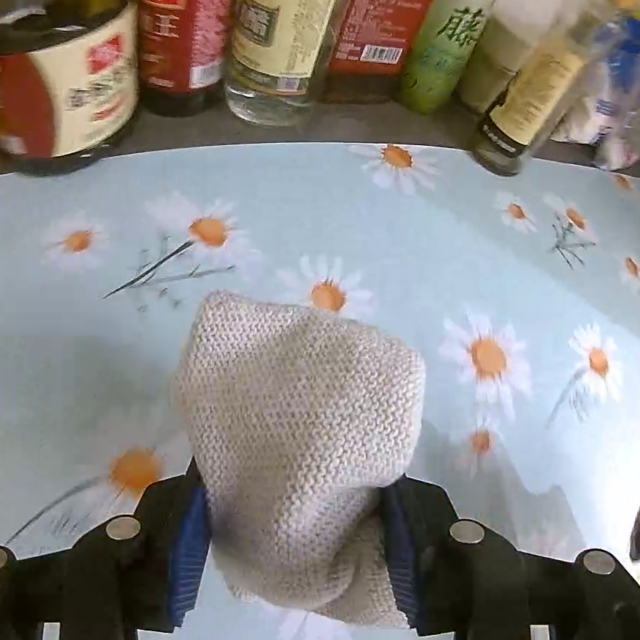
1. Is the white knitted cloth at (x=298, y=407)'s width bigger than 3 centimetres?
yes
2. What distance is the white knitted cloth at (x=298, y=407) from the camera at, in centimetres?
about 9.4 centimetres
